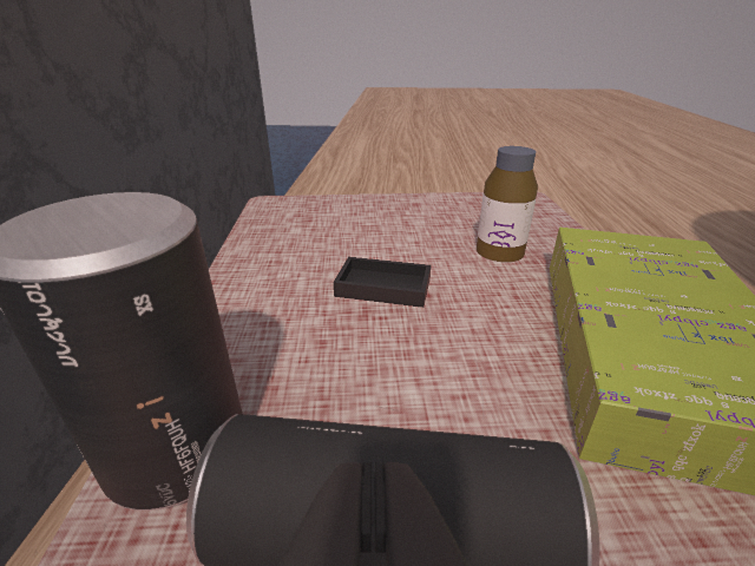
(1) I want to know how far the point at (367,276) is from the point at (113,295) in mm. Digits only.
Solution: 230
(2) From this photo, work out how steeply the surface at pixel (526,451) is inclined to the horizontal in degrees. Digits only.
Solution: 20
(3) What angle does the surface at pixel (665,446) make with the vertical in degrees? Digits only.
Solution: 0
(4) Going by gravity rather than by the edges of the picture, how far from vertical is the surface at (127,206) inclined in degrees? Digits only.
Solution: 90
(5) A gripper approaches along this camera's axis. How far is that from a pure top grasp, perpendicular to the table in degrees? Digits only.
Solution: 59
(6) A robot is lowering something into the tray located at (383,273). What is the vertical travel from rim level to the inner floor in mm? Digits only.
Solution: 10
